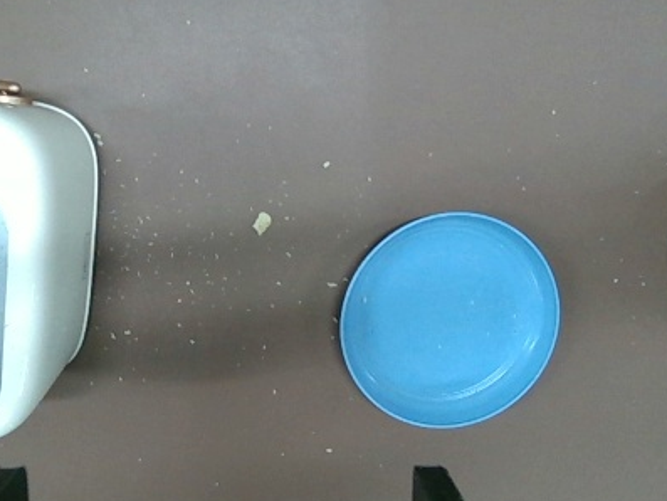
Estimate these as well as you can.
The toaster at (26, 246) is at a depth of 38.1 centimetres.
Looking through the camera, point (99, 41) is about 51.3 centimetres away.
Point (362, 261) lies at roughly 58.6 centimetres from the camera.
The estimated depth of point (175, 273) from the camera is 56.1 centimetres.
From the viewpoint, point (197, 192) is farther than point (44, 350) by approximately 13.5 centimetres.
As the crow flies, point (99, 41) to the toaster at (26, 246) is 21.5 centimetres.
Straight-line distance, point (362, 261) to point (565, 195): 19.2 centimetres.
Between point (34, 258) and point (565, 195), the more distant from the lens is point (565, 195).
